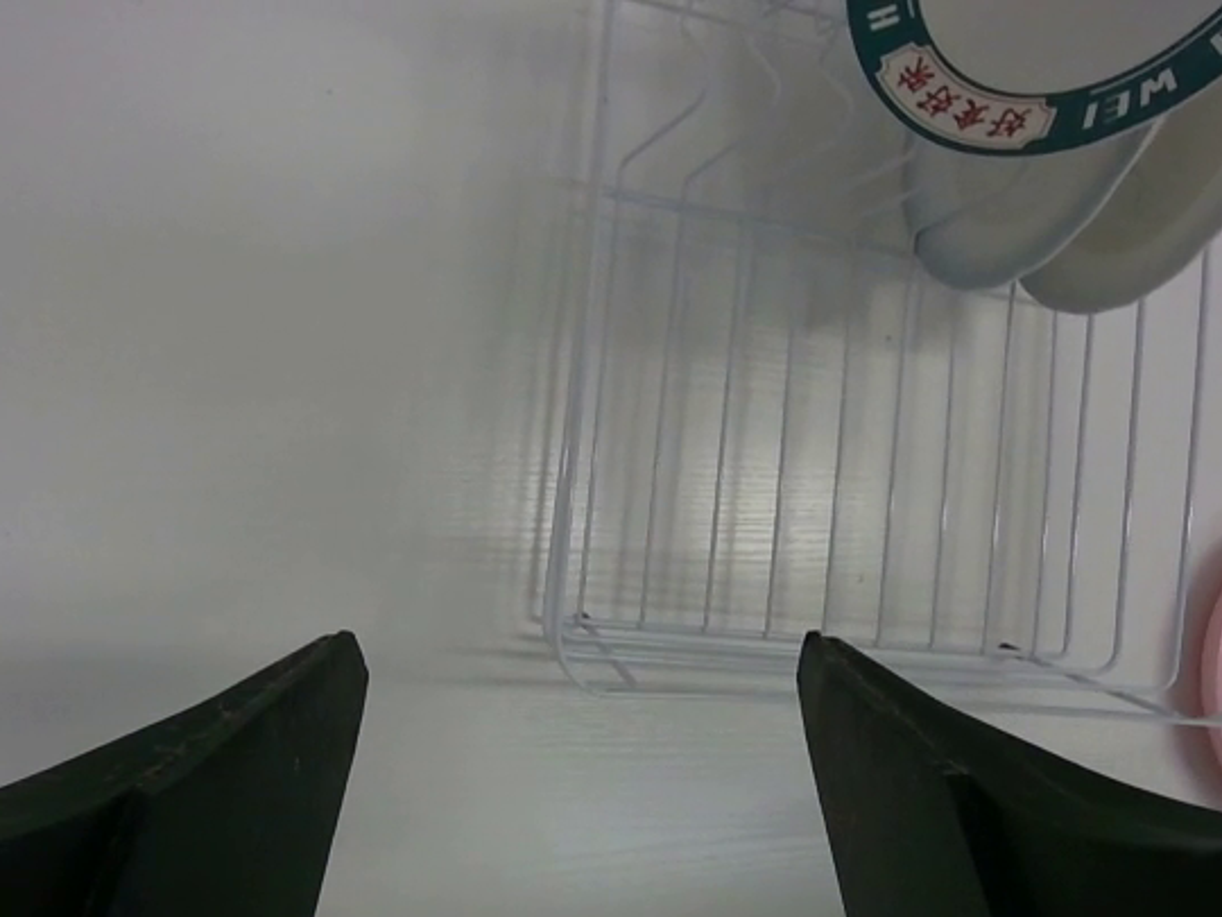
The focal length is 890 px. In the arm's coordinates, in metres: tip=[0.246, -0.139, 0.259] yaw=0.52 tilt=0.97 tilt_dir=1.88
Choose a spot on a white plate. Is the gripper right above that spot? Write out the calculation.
White plate: at (1193, 175)
Where the gripper would land: (435, 624)
Gap right in the picture ≈ 0.273 m
Gap up in the picture ≈ 0.170 m
Picture right, in the arm's axes = (cos(yaw), sin(yaw)) = (cos(0.52), sin(0.52)) = (0.868, 0.497)
Picture up, in the arm's axes = (-sin(yaw), cos(yaw)) = (-0.497, 0.868)
Move = gap right × picture right + gap up × picture up = 0.273 × (0.868, 0.497) + 0.170 × (-0.497, 0.868) = (0.152, 0.283) m
Target = tip + move = (0.246, -0.139) + (0.152, 0.283) = (0.398, 0.144) m
Length of the move = √(0.152² + 0.283²) = 0.321 m
Lined up (within 0.02 m)? 0.321 ≥ 0.02, so no
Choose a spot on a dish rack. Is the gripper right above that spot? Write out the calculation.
Dish rack: at (1003, 492)
Where the gripper would land: (435, 624)
Gap right in the picture ≈ 0.299 m
Gap up in the picture ≈ 0.065 m
Picture right, in the arm's axes = (cos(yaw), sin(yaw)) = (cos(0.52), sin(0.52)) = (0.868, 0.497)
Picture up, in the arm's axes = (-sin(yaw), cos(yaw)) = (-0.497, 0.868)
Move = gap right × picture right + gap up × picture up = 0.299 × (0.868, 0.497) + 0.065 × (-0.497, 0.868) = (0.227, 0.205) m
Target = tip + move = (0.246, -0.139) + (0.227, 0.205) = (0.473, 0.066) m
Length of the move = √(0.227² + 0.205²) = 0.306 m
Lined up (within 0.02 m)? 0.306 ≥ 0.02, so no
